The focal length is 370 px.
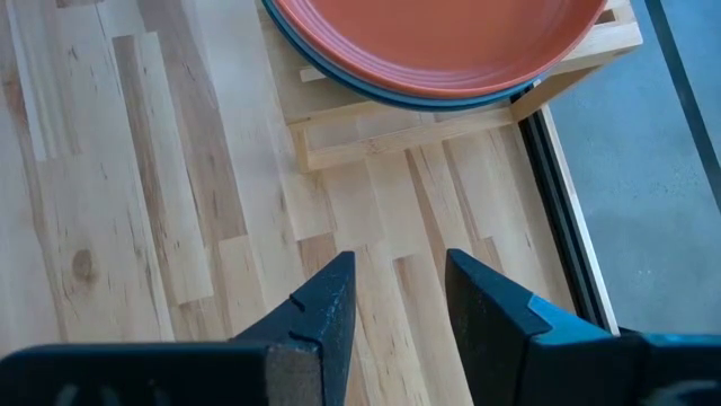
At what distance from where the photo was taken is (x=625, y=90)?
1.462 metres

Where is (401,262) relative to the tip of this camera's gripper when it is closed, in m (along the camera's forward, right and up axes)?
(0.273, 0.025, -0.042)

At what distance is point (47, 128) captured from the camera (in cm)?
35.1

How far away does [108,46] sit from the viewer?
1.210 feet

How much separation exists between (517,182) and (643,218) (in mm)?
1338

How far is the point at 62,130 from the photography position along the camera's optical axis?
353mm

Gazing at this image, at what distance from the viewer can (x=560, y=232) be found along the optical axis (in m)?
0.402

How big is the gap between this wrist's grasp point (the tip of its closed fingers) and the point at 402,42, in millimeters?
134

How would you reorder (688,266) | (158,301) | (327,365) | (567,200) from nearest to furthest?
(327,365) < (158,301) < (567,200) < (688,266)

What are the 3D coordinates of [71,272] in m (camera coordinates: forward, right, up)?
(0.338, -0.277, -0.064)

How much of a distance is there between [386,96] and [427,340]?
279 mm

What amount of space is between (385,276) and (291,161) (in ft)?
0.506

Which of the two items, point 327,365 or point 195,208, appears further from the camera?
point 195,208

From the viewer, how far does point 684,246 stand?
1.408m

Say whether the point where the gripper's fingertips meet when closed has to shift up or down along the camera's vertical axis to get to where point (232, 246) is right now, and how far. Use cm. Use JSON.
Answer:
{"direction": "down", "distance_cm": 2.4}

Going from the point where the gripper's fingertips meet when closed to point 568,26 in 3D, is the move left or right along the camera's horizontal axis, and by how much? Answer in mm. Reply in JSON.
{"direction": "right", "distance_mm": 96}

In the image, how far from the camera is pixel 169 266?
351mm

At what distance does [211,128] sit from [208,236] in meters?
0.110

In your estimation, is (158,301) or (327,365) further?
(158,301)

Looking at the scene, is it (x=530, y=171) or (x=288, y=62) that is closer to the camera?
(x=288, y=62)

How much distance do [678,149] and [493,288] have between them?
1.865m

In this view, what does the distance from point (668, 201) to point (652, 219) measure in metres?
0.108

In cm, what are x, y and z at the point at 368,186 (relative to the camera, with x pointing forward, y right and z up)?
(38.8, 0.2, 1.8)

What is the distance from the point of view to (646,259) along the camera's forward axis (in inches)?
54.22

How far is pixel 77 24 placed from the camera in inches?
14.45

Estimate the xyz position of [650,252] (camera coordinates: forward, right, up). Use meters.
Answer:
(1.384, 1.083, -0.184)

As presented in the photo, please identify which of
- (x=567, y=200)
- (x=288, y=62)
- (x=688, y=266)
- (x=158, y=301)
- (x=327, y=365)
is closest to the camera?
(x=327, y=365)
